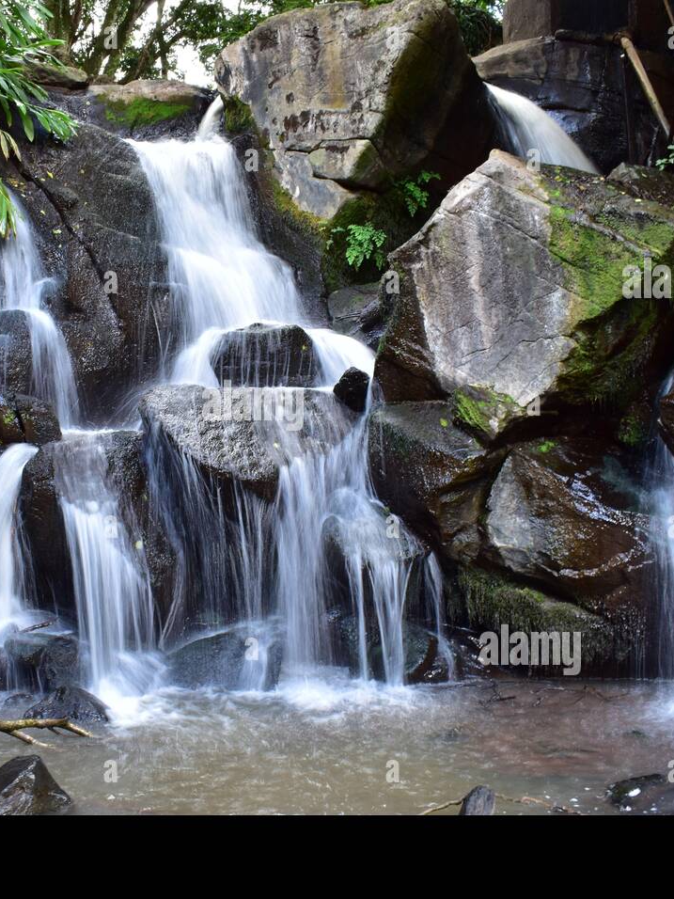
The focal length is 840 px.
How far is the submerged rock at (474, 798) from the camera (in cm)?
389.3
